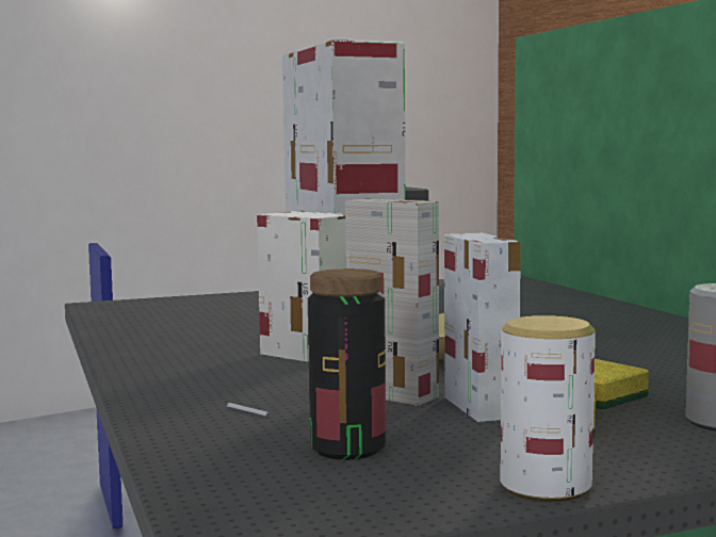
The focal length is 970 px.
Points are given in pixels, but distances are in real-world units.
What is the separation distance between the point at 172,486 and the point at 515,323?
27.9cm

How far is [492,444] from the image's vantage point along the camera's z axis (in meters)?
0.80

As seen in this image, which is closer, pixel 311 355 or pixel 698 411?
pixel 311 355

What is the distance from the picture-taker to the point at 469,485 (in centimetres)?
71.0

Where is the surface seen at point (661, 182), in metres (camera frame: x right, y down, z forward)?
(0.444, -0.126, 1.402)

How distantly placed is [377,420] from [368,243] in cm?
22.0

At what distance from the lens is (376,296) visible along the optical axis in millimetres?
766

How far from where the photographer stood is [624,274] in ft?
4.92

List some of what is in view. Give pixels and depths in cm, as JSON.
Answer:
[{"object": "box", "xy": [477, 318], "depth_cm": 85.7}]

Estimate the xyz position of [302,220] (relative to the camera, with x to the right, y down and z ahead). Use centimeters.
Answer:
(-6.3, -5.5, 110.0)

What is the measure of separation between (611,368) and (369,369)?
0.31 m

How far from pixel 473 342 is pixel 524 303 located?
2.141 feet

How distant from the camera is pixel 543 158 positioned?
1713 mm

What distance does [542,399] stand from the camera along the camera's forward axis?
0.66 metres

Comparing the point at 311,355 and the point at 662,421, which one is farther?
the point at 662,421

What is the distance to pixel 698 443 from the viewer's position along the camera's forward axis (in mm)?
795

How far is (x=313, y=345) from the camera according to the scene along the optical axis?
76.9 centimetres
